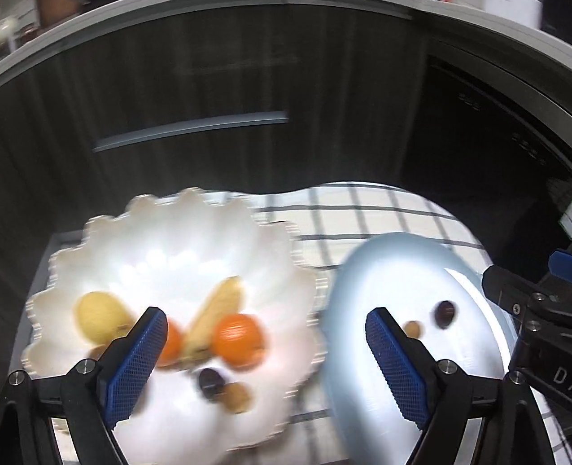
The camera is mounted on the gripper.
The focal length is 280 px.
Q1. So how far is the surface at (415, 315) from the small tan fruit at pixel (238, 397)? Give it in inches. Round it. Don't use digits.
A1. eight inches

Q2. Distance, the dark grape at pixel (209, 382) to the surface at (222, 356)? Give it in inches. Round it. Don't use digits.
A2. one inch

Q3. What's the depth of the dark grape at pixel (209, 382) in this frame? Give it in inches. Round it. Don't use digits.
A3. eight inches

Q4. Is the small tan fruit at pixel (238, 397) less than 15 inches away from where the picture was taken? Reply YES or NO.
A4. YES

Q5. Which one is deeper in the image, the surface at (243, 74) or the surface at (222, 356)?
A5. the surface at (243, 74)

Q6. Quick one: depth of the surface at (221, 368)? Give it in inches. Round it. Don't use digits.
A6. nine inches

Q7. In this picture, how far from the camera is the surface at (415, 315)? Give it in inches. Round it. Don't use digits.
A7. eleven inches

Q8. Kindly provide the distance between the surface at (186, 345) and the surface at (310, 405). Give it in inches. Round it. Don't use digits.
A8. five inches

